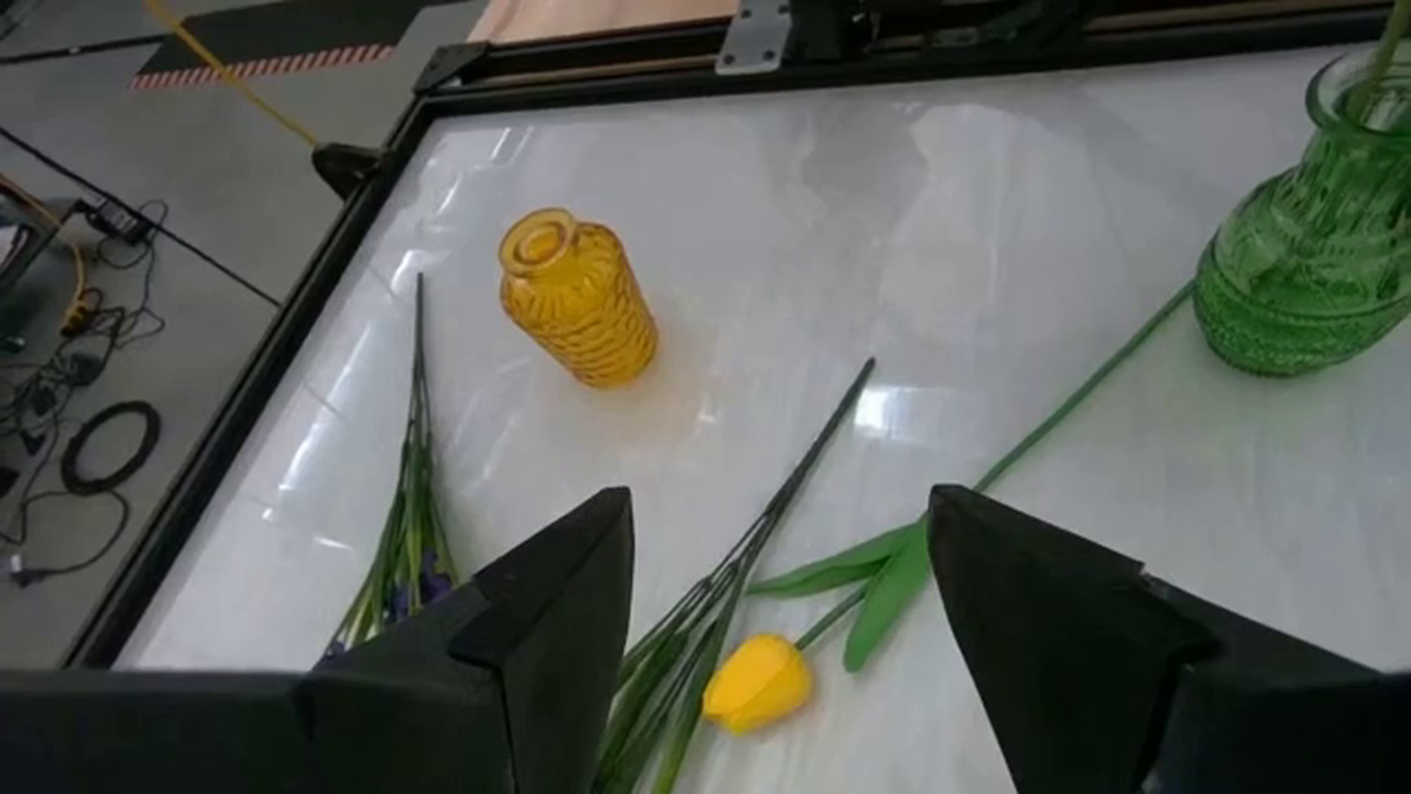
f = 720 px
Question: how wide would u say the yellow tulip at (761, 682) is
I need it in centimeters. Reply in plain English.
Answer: The real width of the yellow tulip at (761, 682) is roughly 4.4 cm.

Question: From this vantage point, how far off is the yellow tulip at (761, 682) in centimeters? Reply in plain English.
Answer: From where the picture was taken, the yellow tulip at (761, 682) is about 29.8 cm away.

